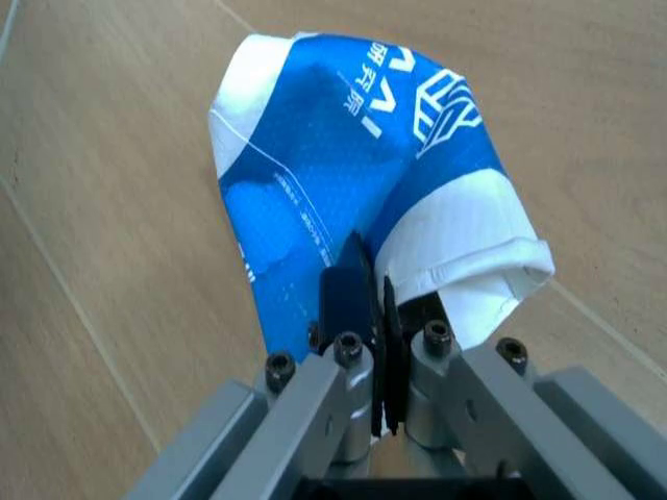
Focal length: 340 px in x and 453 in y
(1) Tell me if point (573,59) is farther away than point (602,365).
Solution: Yes.
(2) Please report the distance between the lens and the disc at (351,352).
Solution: I can't answer that: there isn't a disc in the photo.
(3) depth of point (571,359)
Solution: About 13.6 cm.
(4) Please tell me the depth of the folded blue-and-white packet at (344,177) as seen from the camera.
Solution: About 14.5 cm.
